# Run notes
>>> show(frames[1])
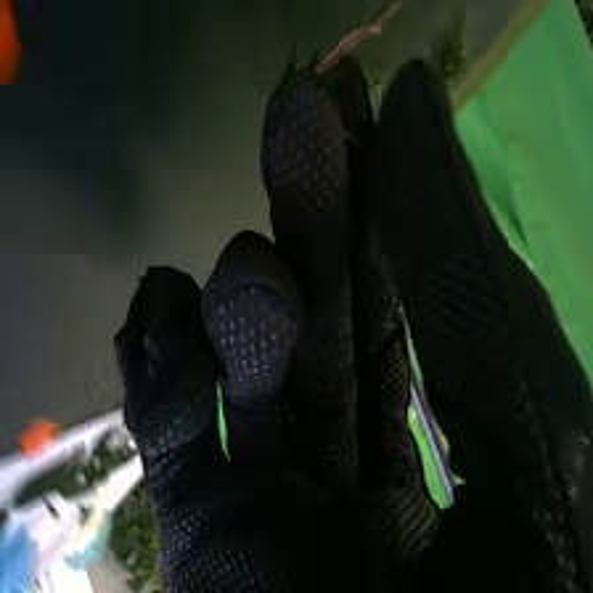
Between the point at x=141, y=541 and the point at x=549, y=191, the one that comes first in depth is the point at x=549, y=191.
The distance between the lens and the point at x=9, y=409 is 0.128 meters.
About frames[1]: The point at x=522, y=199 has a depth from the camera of 1.174 meters.
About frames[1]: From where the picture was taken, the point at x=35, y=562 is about 0.213 meters away.
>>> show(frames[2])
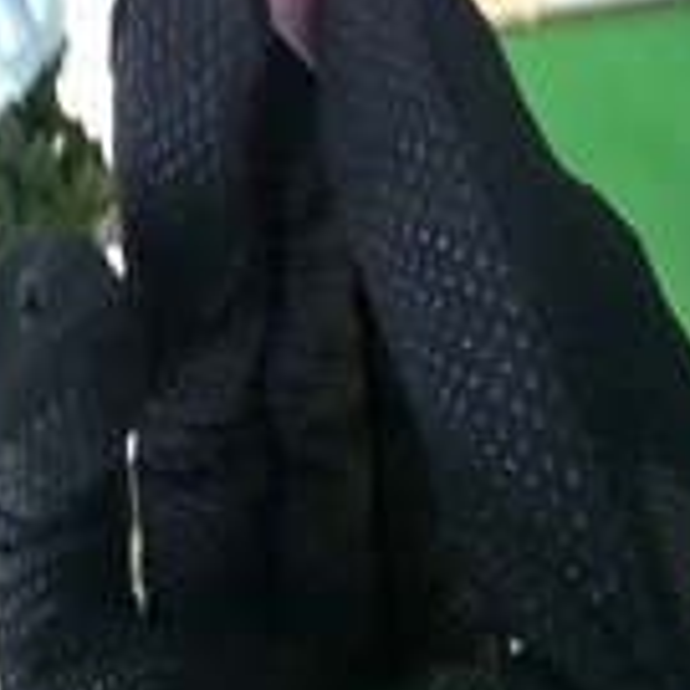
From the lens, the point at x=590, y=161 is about 1.147 meters away.
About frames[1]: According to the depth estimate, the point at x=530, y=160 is 1.152 meters from the camera.
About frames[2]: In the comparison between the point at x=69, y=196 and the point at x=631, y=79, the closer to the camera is the point at x=631, y=79.
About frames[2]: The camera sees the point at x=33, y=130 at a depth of 2.708 meters.
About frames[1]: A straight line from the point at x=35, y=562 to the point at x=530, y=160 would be 1.492 meters long.
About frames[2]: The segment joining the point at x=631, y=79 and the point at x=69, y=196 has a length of 2.515 meters.
